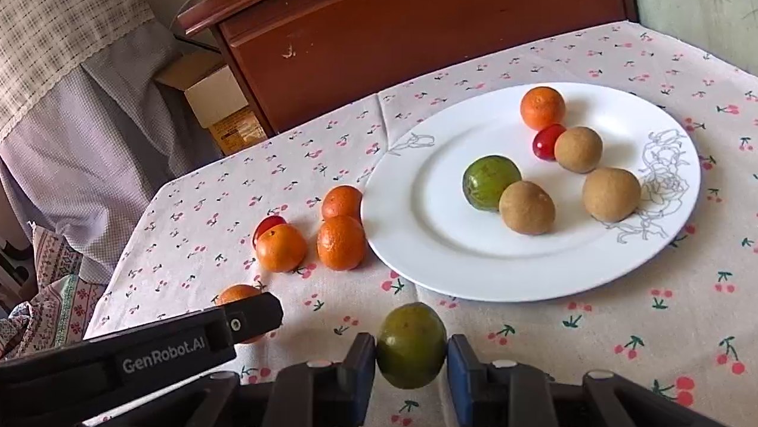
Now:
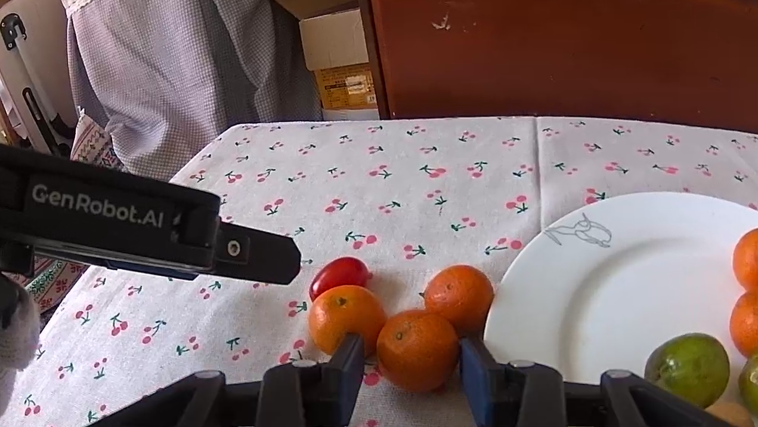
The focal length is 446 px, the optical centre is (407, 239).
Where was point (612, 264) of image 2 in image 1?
[439, 153]
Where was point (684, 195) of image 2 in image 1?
[485, 95]
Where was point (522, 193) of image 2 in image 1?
[375, 142]
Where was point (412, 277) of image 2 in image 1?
[316, 214]
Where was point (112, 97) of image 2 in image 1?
[53, 205]
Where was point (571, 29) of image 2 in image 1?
[381, 20]
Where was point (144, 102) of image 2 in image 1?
[82, 199]
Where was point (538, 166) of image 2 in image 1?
[384, 122]
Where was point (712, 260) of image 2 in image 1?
[513, 125]
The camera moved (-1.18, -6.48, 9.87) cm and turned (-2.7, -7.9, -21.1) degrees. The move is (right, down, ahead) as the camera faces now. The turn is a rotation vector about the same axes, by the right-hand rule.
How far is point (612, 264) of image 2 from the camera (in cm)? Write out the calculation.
Match in image 1: (439, 153)
Lens distortion: too large to triangulate
Depth ≈ 19.1 cm
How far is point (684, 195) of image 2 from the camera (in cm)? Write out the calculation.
Match in image 1: (485, 95)
Lens distortion: too large to triangulate
Depth ≈ 20.8 cm
